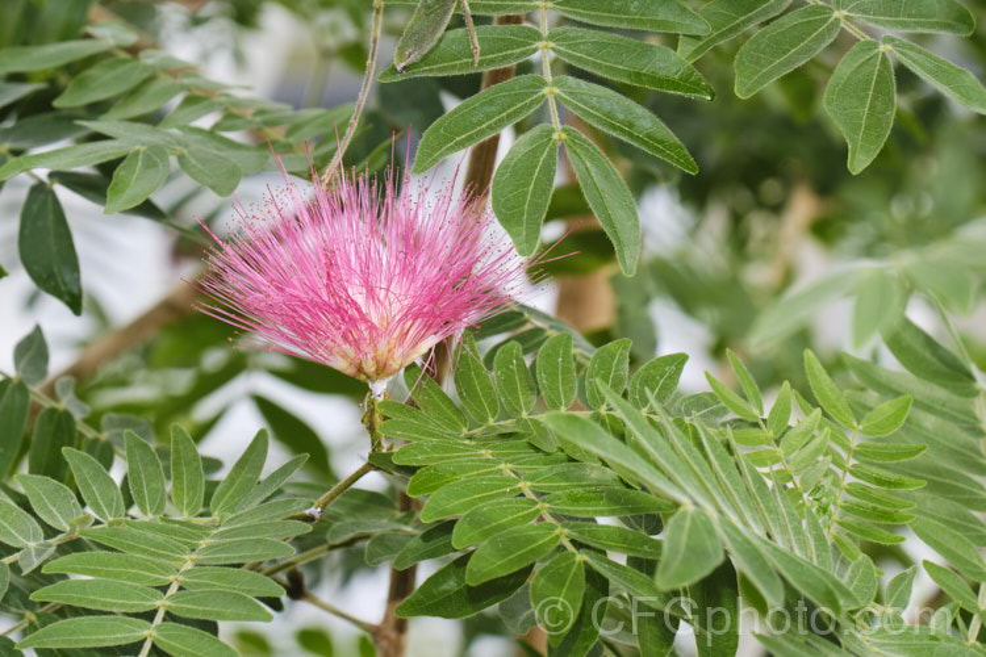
How far back from the lens is the green leaflet located at x=629, y=61?
1: 13 cm 2: 25 cm
Answer: 2
What's the distance between the pink powder puff flower located at x=360, y=272 and the green leaflet located at x=629, y=61?
1: 9 cm 2: 6 cm
Answer: 2
Give the depth of the pink powder puff flower relative to the camera.
1: 71 cm 2: 15 cm 3: 42 cm 4: 25 cm
Answer: 4
